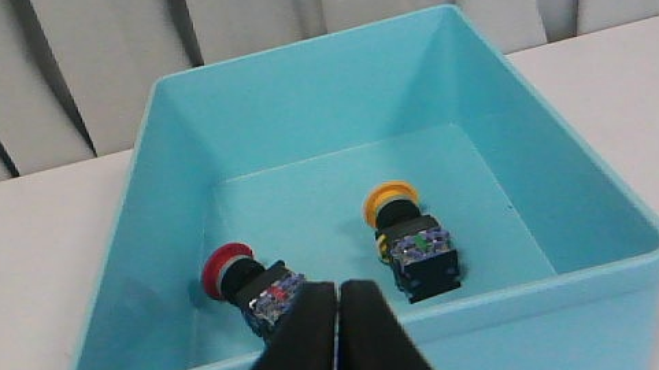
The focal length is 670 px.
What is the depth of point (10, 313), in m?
0.48
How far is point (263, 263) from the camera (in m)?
0.47
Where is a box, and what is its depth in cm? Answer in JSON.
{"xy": [263, 150], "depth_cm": 55.1}
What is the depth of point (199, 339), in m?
0.41
